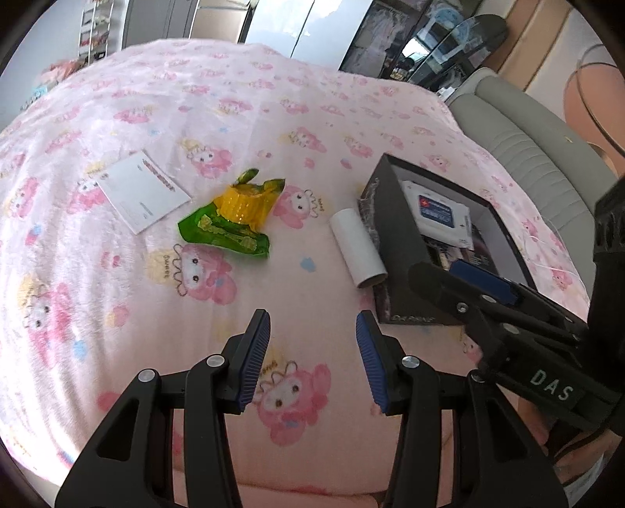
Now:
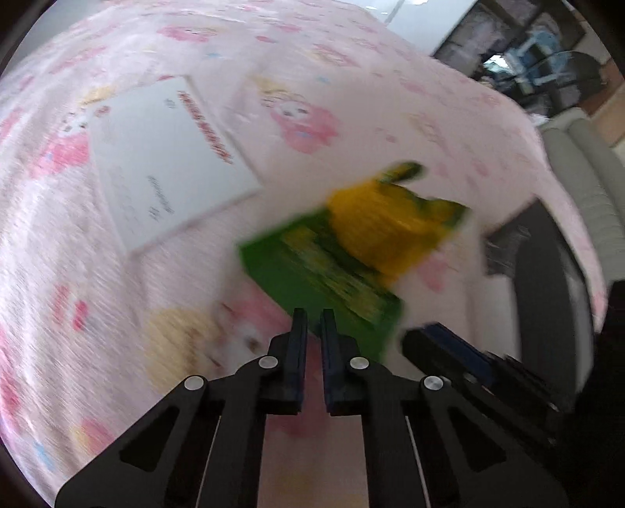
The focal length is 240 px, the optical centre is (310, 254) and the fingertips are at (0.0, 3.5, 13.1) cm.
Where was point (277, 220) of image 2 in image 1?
[192, 212]
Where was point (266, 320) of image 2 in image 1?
[198, 249]
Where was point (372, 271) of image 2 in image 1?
[247, 227]
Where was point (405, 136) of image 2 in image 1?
[280, 150]
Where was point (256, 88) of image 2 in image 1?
[182, 149]
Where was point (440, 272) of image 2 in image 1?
[300, 218]
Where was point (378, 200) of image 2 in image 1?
[234, 193]
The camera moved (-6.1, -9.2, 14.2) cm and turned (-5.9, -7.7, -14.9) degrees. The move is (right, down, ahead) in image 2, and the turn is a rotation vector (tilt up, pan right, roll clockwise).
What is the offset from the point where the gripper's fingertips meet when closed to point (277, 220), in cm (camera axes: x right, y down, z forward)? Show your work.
Same point in image 1: (192, 212)
Lens distortion: too large to triangulate
Depth by eye ≈ 14.1 cm
Right of the camera = (x - centre x) * depth / focal length = (277 - 310) * 14.1 / 240 = -1.9 cm
Down from the camera = (y - centre y) * depth / focal length = (220 - 254) * 14.1 / 240 = -2.0 cm
Offset = (right, down, depth) - fingertips = (-1.9, -2.0, 14.1) - (0.0, 3.5, 13.1) = (-1.9, -5.5, 1.0) cm
If I closed now, would that point be between the fingertips? no
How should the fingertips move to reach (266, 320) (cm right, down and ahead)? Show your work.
Same point in image 1: (198, 249)
Lens distortion: small
With the camera's turn undone = (198, 249) rotated by (5.9, 7.7, 14.9) degrees = (242, 202)
Disparity in y = 202 - 320 = -118 px
Pixels from centre = 202 - 254 = -52 px
Depth = (focal length * move down - pixels from centre * move ahead) / disparity = (240 * (-9.2) - (-52) * 14.2) / (-118) = (-2208 - (-738.4)) / (-118) = -1469.6 / (-118) = 12.5 cm
Right of the camera = (x - centre x) * depth / focal length = (266 - 310) * 12.5 / 240 = -2.3 cm
Down from the camera = (y - centre y) * depth / focal length = (320 - 254) * 12.5 / 240 = 3.4 cm
Offset = (right, down, depth) - fingertips = (-2.3, 3.4, 12.5) - (0.0, 3.5, 13.1) = (-2.3, -0.1, -0.6) cm
If I closed now, would that point be between the fingertips? maybe
